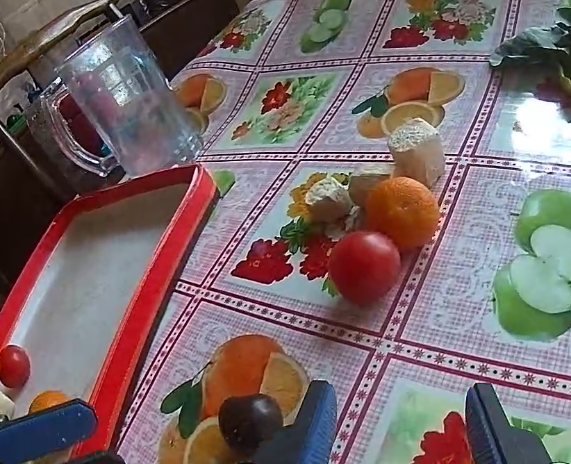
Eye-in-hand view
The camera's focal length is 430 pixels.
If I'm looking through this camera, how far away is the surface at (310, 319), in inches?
approximately 8.0 in

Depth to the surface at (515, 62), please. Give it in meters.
approximately 0.264 m

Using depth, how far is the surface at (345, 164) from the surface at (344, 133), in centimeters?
approximately 3.9 cm

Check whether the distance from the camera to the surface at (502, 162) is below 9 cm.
nope

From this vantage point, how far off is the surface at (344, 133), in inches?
approximately 12.0 in

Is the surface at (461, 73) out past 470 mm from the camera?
nope

